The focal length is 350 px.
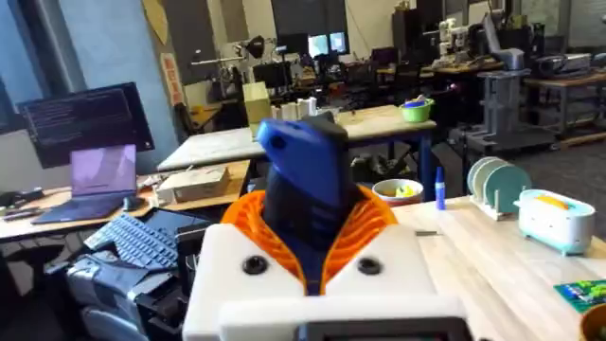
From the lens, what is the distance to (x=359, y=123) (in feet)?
7.234

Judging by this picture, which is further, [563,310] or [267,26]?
[267,26]

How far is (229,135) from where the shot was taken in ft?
8.693

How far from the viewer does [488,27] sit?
13.146 ft

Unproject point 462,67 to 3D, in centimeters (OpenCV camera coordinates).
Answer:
(183.9, -116.2, 409.2)

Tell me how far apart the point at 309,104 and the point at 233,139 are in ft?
1.986

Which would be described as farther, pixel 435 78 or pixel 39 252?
pixel 435 78

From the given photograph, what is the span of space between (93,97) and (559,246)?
1.929 m

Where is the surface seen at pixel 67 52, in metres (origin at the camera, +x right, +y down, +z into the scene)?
(-1.987, -0.945, 2.882)

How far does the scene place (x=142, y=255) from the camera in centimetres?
86.8

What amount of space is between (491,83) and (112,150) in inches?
138.86

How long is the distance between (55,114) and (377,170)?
2279 mm

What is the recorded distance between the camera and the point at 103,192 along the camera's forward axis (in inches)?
66.48

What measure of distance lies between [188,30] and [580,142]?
4.514 meters

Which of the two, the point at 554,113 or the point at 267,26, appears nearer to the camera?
the point at 554,113

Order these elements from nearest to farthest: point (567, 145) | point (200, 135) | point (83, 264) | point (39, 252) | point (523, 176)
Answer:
point (83, 264) < point (523, 176) < point (39, 252) < point (200, 135) < point (567, 145)

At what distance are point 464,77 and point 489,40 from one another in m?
0.465

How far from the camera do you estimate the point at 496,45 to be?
3946 millimetres

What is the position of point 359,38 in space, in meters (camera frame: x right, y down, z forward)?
(0.859, -2.087, 5.661)

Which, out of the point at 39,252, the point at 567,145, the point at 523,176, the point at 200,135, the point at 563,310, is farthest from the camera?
the point at 567,145

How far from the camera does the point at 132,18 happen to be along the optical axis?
9.289 ft

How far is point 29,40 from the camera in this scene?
2940 millimetres

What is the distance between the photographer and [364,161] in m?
3.071
